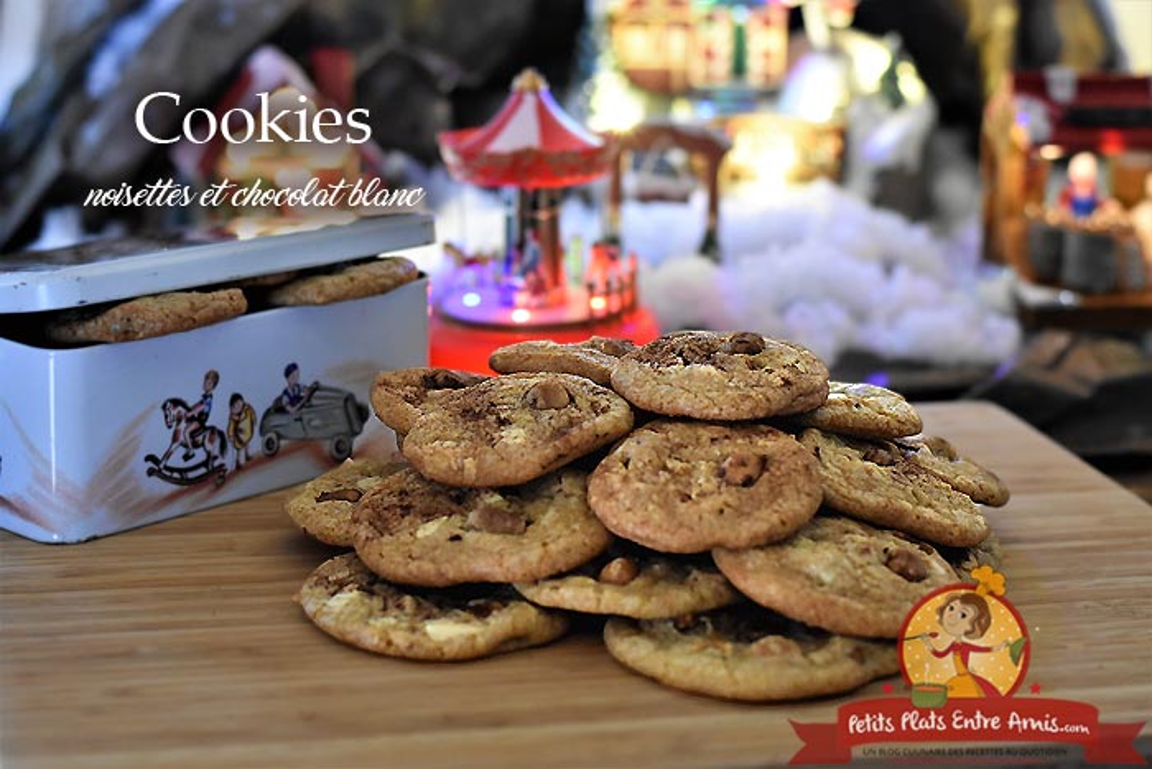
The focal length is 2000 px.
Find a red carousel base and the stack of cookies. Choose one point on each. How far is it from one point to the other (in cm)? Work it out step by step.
Red carousel base: pixel (487, 340), depth: about 89.5 cm
Stack of cookies: pixel (649, 514), depth: about 61.8 cm
Gap across the image: about 8.6 cm
Depth gap = 89.5 - 61.8 = 27.7 cm
Distance = sqrt(gap across the image^2 + depth gap^2) = sqrt(8.6^2 + 27.7^2) = 29.0 cm
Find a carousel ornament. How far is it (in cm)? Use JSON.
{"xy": [534, 224], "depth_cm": 93.3}
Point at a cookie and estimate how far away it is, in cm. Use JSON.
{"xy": [746, 654], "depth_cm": 60.6}
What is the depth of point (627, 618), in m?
0.626
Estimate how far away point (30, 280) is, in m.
0.677
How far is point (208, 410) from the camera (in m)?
0.717
